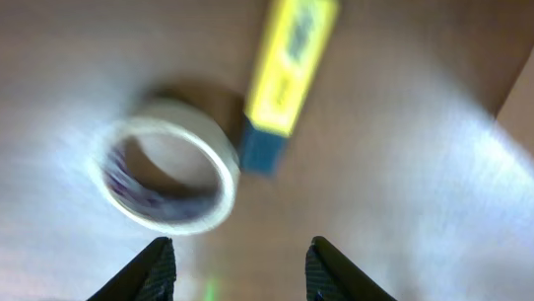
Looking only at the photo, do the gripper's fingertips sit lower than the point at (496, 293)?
No.

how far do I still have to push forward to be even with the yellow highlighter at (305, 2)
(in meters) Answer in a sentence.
The along-axis distance from the fingertips to the yellow highlighter at (305, 2) works out to 0.091 m.

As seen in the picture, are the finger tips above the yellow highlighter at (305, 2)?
No.

